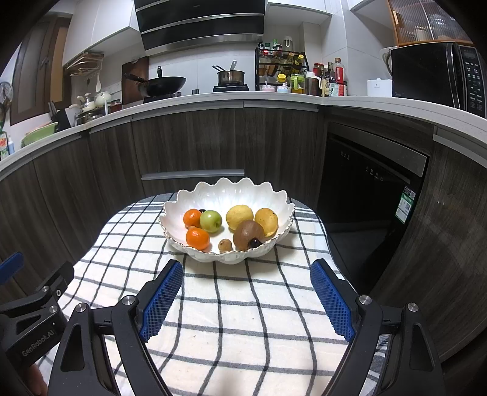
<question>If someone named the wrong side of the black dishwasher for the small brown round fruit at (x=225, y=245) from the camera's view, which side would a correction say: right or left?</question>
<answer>left</answer>
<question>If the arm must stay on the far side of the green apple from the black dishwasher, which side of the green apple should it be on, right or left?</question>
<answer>left</answer>
